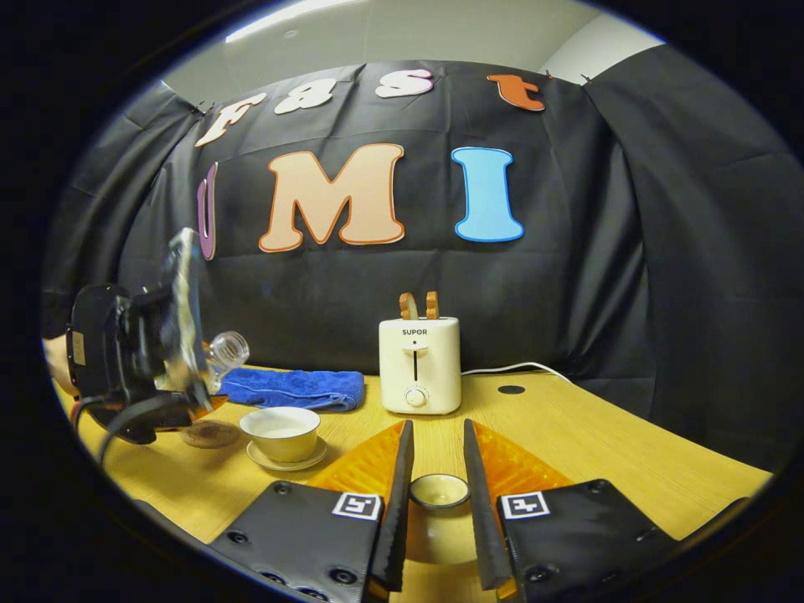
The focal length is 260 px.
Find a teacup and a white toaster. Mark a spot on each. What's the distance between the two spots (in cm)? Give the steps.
Teacup: pixel (283, 425), depth ≈ 22.6 cm
White toaster: pixel (420, 340), depth ≈ 37.8 cm
Difference in the image plane ≈ 16.9 cm
Depth difference = 37.8 - 22.6 = 15.2 cm
Total distance = sqrt(difference in the image plane^2 + depth difference^2) = sqrt(16.9^2 + 15.2^2) = 22.7 cm
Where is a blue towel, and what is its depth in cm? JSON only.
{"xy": [320, 390], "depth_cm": 41.4}
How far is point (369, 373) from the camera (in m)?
0.631
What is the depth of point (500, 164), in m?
0.591
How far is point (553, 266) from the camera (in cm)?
59.0
